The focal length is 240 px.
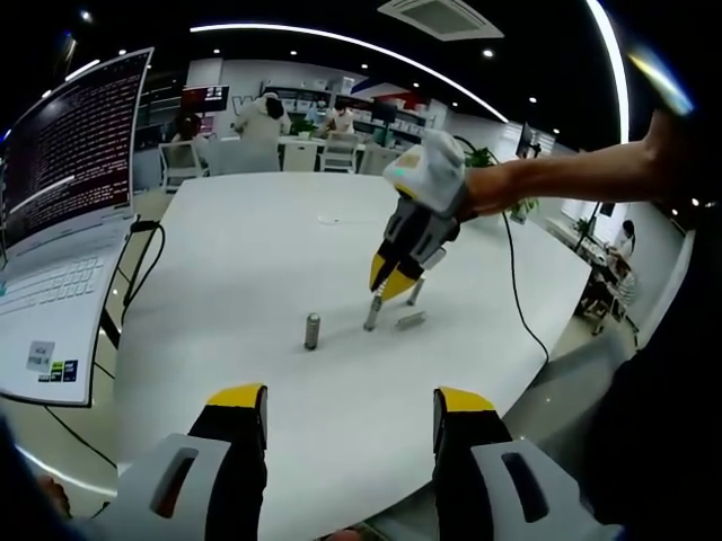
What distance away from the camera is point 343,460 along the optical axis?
0.628 ft

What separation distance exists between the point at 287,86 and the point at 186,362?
19.498 ft

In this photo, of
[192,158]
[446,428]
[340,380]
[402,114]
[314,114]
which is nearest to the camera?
[446,428]

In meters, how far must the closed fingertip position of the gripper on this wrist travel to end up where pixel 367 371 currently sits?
0.182

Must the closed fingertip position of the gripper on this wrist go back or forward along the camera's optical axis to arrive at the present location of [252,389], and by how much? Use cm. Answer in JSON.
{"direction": "back", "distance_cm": 2.5}

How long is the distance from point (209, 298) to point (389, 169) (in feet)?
1.047

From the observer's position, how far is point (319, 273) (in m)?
0.434

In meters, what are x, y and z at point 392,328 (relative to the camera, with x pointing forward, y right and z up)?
(0.357, 0.056, -0.073)

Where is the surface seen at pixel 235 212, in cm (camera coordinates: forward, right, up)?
(58.8, -33.6, 19.2)

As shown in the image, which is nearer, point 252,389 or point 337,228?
point 252,389

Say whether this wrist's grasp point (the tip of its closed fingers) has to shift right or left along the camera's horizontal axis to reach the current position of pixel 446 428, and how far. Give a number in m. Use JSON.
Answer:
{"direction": "right", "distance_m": 0.030}

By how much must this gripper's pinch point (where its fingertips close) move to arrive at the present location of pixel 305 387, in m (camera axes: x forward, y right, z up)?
(0.138, -0.062, -0.065)

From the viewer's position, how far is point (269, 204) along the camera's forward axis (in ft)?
2.197

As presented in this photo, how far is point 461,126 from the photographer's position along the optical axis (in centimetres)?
543.8

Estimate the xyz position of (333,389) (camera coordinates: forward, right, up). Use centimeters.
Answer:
(25.9, -2.6, -12.7)

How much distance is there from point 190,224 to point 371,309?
515 millimetres

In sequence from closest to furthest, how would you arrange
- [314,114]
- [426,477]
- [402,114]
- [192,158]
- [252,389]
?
[252,389]
[426,477]
[192,158]
[314,114]
[402,114]

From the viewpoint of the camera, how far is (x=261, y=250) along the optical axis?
1.505ft

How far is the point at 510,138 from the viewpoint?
4.349m

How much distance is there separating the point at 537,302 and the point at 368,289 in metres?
0.483

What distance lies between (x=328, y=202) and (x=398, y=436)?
0.702 m

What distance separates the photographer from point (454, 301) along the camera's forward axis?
443 millimetres

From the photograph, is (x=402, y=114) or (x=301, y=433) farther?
(x=402, y=114)

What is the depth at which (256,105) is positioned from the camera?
1.800m

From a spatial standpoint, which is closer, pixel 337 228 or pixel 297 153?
pixel 337 228

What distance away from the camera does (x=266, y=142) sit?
1.125 metres

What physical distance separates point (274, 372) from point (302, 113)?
5793 millimetres
